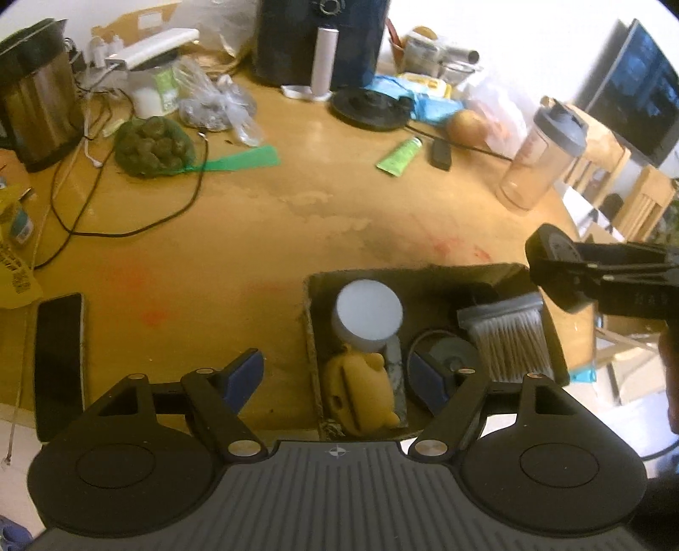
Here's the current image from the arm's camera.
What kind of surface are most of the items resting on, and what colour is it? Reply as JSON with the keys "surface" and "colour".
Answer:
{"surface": "table", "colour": "yellowish brown"}
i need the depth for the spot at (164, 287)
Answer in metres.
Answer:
0.282
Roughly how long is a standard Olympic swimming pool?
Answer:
50 metres
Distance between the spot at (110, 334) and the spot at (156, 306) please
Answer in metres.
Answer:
0.057
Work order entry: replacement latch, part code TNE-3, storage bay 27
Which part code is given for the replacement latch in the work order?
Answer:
TNE-3
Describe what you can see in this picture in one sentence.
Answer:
A black gripper with blue pads reaches over a cluttered yellowish-brown table holding an open box of small items, a phone, cables, a green tube and a clear bottle with a grey lid, with wooden chairs in the background.
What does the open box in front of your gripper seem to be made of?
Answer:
It seems to be made of cardboard.
